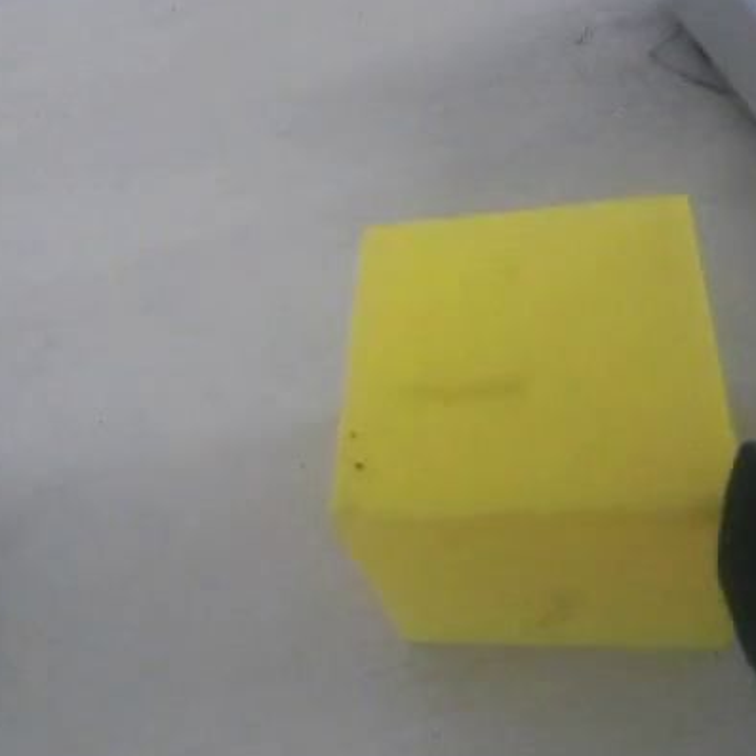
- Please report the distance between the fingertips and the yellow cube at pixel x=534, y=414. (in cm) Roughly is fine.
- 4cm.
